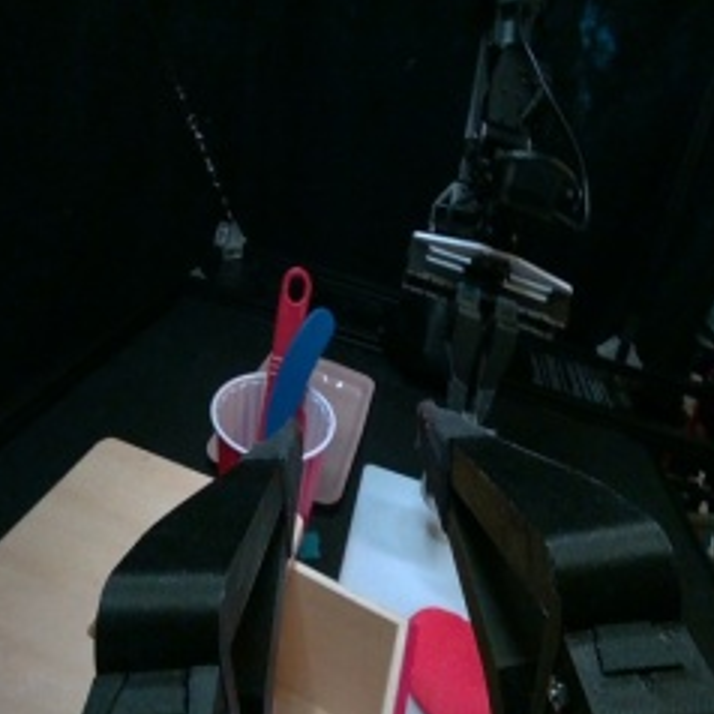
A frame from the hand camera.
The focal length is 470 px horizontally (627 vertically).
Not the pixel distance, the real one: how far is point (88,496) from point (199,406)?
12.0 inches

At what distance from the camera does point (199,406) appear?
22.9 inches

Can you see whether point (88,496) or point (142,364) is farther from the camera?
point (142,364)

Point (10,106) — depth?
18.2 inches

